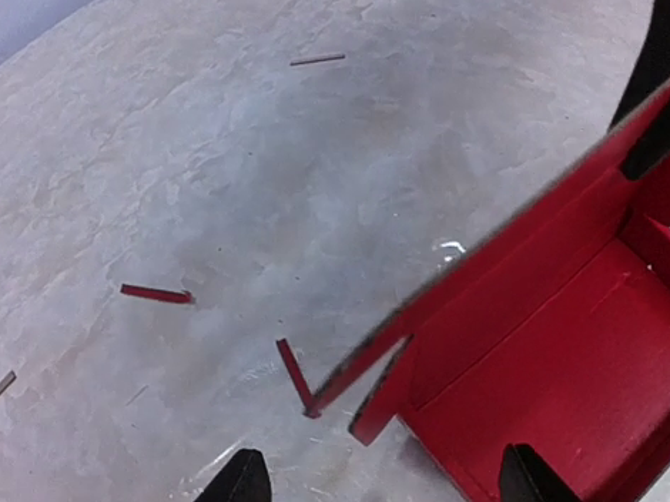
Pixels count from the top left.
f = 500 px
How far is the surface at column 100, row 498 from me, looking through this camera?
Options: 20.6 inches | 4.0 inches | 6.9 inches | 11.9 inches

6.9 inches

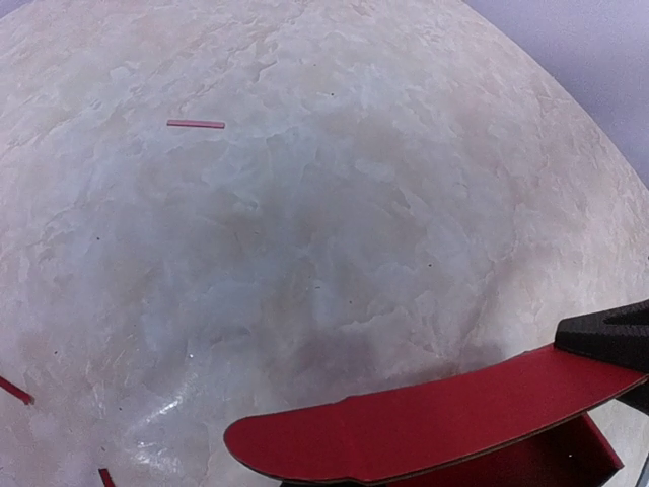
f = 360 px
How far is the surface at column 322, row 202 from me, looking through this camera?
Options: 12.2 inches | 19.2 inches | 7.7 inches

7.7 inches

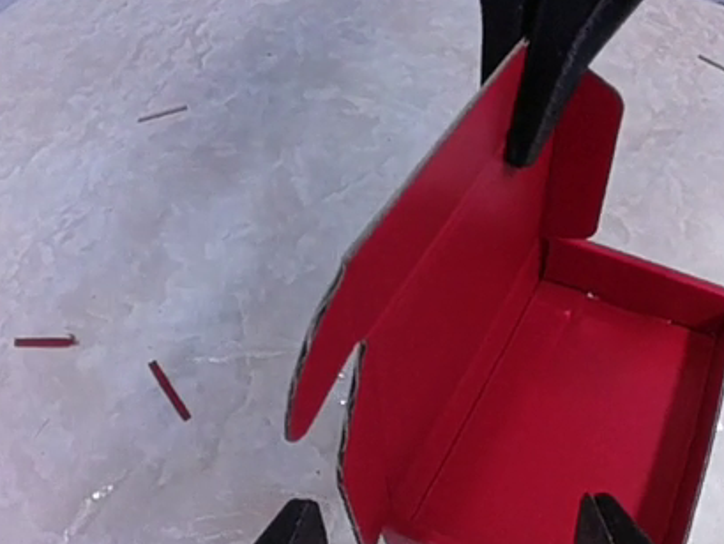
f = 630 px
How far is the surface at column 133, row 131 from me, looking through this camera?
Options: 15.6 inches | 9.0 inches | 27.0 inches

15.6 inches

